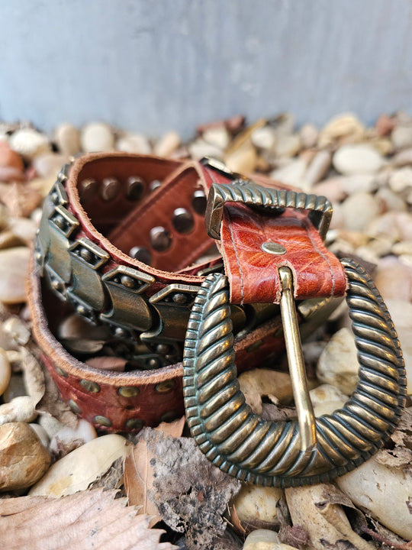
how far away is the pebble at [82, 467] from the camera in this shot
20.9 cm.
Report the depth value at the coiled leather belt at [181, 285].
20.6 cm.
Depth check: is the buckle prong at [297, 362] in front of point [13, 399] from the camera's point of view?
Yes.
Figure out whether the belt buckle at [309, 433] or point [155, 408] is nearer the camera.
The belt buckle at [309, 433].
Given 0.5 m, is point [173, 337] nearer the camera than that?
Yes.
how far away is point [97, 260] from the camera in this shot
21.1 cm.
